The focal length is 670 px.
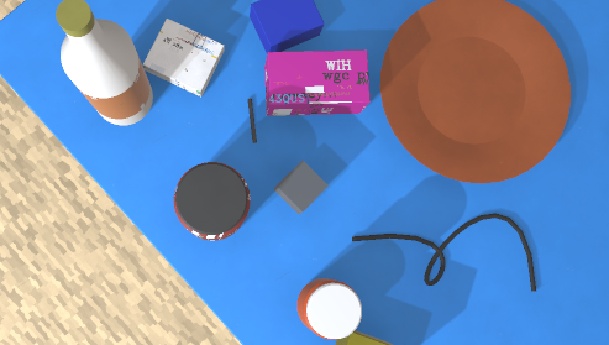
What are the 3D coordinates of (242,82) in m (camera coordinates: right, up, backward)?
(-0.082, 0.119, -0.885)

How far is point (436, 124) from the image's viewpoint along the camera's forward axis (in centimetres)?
90.5

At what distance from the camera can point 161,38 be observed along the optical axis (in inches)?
33.53

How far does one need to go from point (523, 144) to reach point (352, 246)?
10.36 inches

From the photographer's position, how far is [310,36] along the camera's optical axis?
889mm

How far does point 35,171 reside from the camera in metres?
1.433

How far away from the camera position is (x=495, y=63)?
3.037 ft

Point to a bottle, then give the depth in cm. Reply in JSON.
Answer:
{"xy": [103, 63], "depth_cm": 64.5}

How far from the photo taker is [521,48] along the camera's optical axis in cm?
92.8

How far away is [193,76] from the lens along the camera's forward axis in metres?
0.851

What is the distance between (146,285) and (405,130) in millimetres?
779

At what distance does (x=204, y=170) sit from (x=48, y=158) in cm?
83.4

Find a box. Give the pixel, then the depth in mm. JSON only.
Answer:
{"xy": [285, 19], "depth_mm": 854}

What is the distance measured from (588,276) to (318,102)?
0.424 meters

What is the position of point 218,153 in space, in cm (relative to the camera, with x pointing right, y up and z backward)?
(-11.2, 2.4, -86.9)

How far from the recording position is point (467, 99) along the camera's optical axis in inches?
36.00
